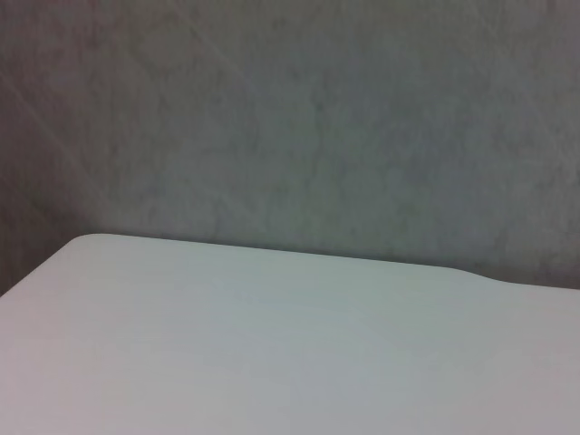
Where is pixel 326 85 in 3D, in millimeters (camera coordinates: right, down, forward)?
(43, -134, 551)

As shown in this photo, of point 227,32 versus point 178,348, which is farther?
point 227,32

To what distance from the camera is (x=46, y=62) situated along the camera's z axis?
57.5cm

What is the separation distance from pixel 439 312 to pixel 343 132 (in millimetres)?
201

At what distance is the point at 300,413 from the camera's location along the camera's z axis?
1.174ft

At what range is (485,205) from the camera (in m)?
0.577

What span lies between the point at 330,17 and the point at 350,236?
22.7 cm

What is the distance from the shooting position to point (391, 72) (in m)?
0.539

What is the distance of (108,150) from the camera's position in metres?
0.603

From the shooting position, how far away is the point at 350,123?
0.562 meters

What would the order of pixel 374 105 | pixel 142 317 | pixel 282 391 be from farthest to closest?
pixel 374 105 → pixel 142 317 → pixel 282 391

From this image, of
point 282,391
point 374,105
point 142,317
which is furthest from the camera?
point 374,105

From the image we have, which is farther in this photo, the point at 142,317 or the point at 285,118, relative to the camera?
the point at 285,118

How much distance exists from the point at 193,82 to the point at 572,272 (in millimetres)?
443

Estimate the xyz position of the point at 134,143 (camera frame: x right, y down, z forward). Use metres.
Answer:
(-0.161, -0.082, 0.596)

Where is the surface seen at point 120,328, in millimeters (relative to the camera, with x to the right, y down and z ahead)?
(-130, 86, 440)

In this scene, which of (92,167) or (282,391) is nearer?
(282,391)

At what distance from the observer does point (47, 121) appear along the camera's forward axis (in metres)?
0.598

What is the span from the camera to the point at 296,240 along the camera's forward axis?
61.9 cm

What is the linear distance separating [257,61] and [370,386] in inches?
12.96

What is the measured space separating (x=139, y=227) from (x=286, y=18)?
11.08 inches

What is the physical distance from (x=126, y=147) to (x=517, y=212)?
16.47 inches

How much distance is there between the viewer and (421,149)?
564 mm
